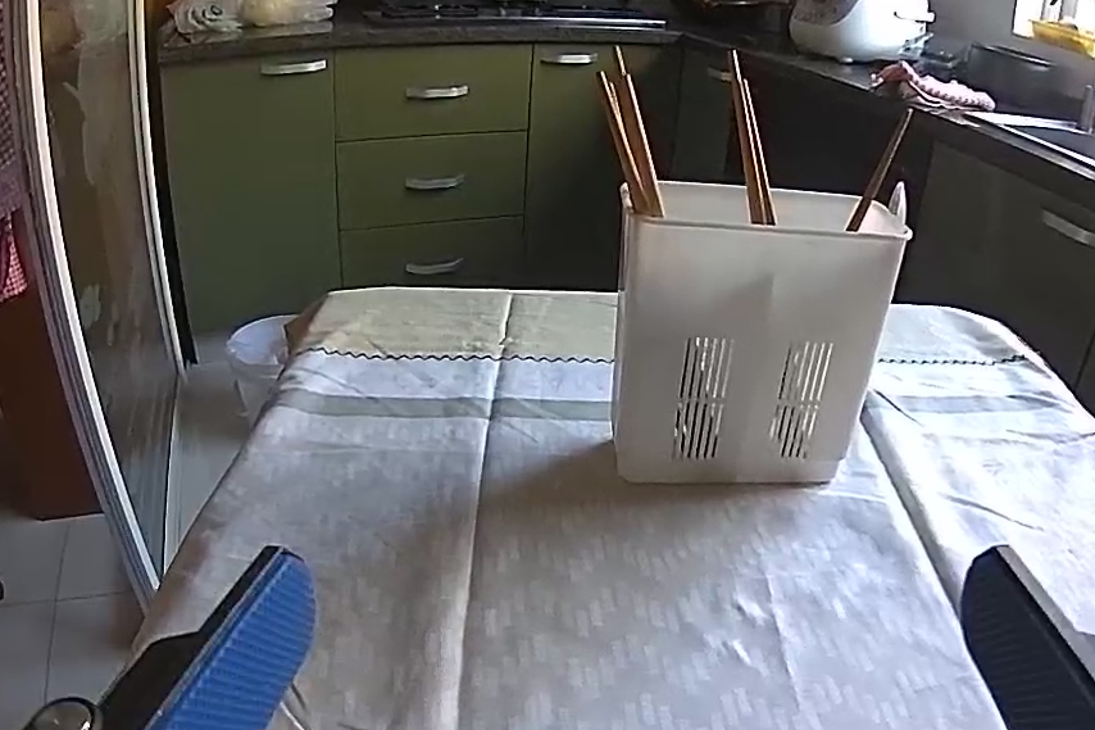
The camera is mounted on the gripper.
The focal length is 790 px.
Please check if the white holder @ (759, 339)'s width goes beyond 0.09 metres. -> Yep.
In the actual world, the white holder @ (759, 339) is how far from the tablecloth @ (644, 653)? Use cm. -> Around 16.5 centimetres.
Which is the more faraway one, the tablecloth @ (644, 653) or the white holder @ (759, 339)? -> The white holder.
